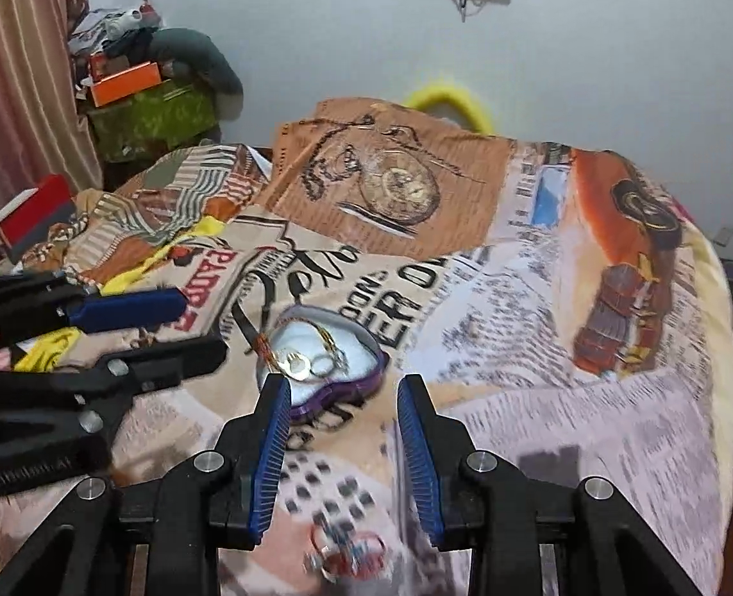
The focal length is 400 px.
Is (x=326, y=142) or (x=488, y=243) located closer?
(x=488, y=243)

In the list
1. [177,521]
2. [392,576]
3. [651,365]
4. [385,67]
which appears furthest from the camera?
[385,67]

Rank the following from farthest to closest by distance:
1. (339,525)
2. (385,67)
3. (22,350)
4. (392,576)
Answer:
(385,67), (22,350), (339,525), (392,576)

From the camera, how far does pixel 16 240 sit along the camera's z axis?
0.82 metres

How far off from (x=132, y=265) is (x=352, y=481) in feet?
2.33

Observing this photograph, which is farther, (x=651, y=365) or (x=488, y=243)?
(x=488, y=243)

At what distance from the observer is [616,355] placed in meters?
0.34

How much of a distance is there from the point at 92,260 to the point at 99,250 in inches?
1.09

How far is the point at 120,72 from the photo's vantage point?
3.672ft

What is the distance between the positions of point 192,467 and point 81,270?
0.86 m

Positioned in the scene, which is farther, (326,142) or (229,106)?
(229,106)

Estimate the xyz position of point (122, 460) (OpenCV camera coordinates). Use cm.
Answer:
(-19.1, 13.1, 25.2)

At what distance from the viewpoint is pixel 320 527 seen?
207mm

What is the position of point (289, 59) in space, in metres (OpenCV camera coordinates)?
(-0.293, -0.950, 1.352)

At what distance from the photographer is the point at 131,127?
4.195ft

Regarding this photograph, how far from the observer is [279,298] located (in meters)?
0.39

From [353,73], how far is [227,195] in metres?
0.75

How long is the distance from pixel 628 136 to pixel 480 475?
1.46 meters

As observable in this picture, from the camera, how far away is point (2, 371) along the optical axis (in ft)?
0.29

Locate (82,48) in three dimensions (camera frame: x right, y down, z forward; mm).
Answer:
(-1272, -1141, 1181)

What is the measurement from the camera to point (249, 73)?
144.7 centimetres

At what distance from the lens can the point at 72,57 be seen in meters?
1.16

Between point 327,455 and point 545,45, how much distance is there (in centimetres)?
133.4
